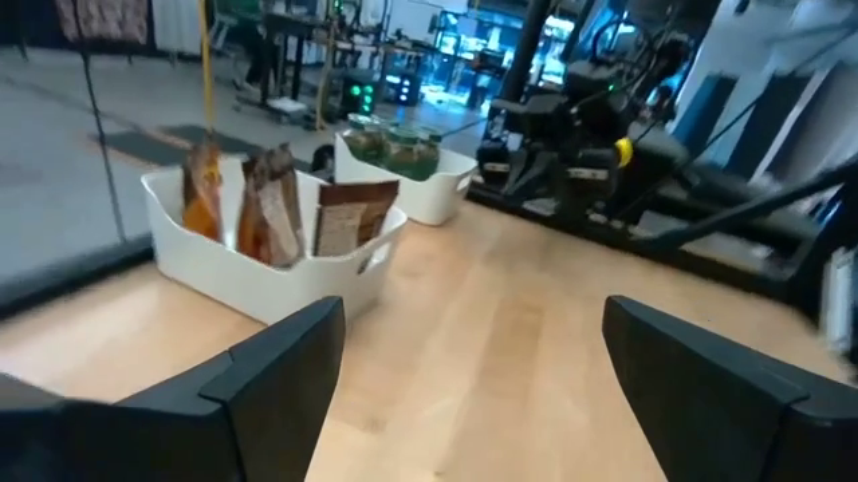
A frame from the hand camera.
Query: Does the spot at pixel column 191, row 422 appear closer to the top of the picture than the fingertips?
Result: no
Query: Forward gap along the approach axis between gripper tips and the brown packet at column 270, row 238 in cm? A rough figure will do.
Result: 21 cm
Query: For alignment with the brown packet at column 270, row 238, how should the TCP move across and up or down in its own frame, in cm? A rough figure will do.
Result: 13 cm to the left and 5 cm down
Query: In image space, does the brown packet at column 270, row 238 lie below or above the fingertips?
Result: above
